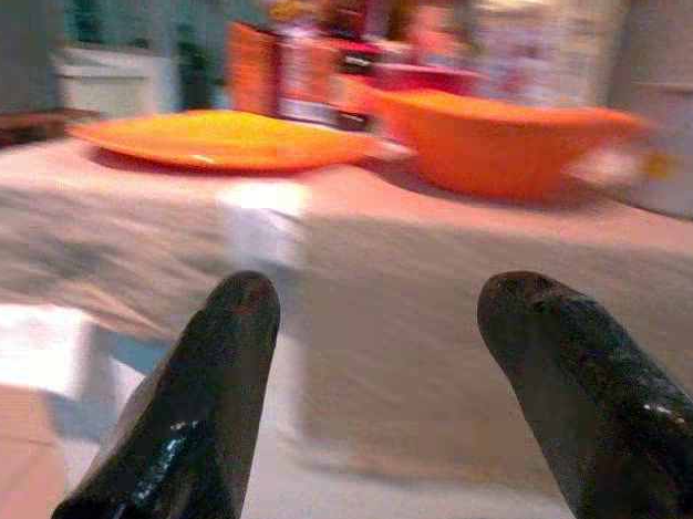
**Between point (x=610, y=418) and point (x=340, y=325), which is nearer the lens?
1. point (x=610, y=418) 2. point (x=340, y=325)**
1

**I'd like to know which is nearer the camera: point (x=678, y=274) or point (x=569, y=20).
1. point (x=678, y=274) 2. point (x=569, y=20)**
1

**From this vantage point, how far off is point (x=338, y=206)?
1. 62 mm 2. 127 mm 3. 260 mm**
3

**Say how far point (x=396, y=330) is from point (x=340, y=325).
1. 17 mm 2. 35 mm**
2

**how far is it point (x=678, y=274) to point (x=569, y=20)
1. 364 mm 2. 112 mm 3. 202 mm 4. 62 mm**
1

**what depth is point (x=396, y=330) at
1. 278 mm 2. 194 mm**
1

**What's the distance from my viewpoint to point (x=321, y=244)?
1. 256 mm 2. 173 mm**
1

